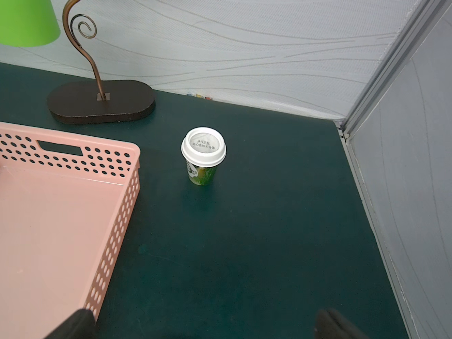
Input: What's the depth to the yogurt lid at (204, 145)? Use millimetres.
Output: 375 millimetres.
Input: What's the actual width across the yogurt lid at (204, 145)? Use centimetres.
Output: 7.1 centimetres.
